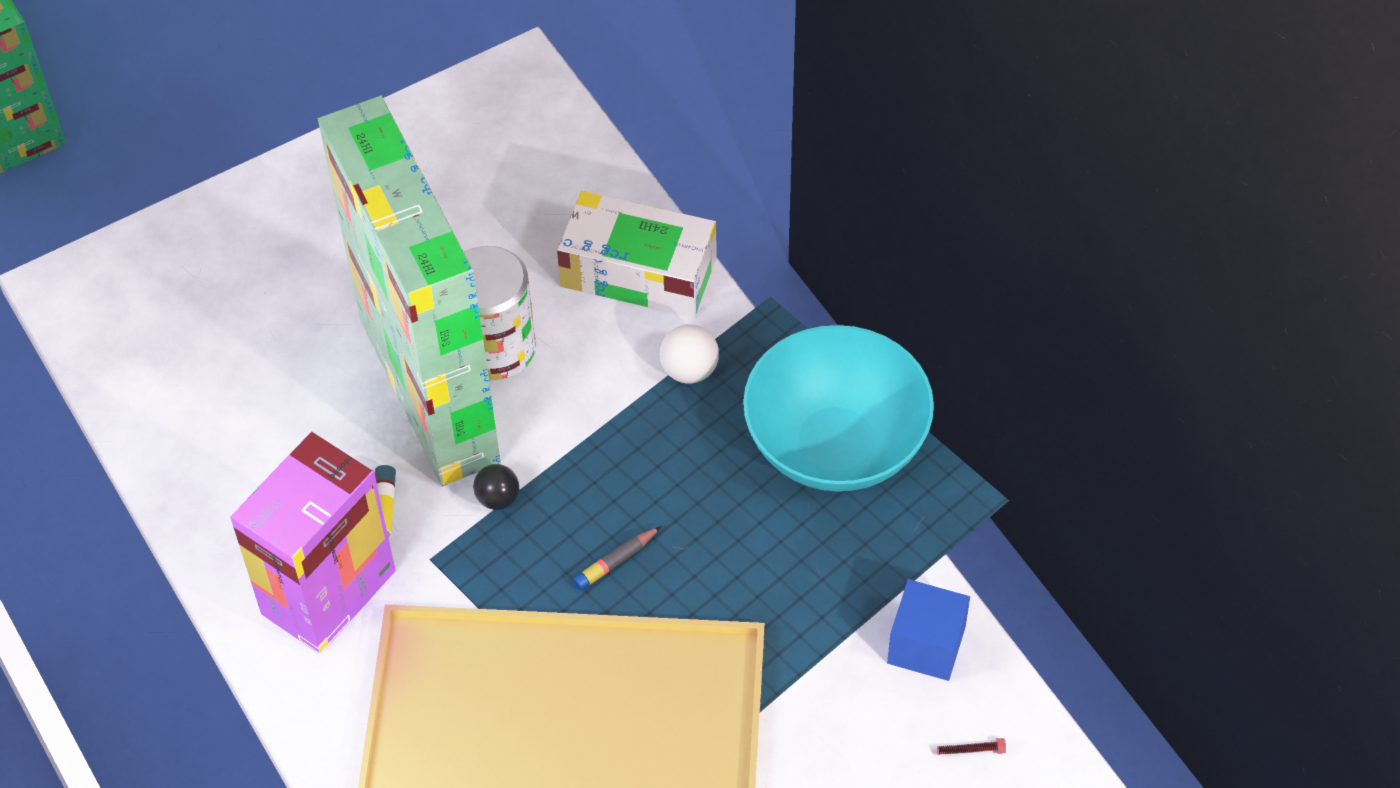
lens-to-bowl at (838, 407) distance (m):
2.29
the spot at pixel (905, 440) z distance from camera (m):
2.25
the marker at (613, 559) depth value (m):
2.20
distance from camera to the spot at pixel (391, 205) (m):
2.06
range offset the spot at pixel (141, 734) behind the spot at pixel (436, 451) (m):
0.62
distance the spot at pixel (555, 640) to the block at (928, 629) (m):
0.31
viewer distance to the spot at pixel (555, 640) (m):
2.16
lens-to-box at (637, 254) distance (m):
2.32
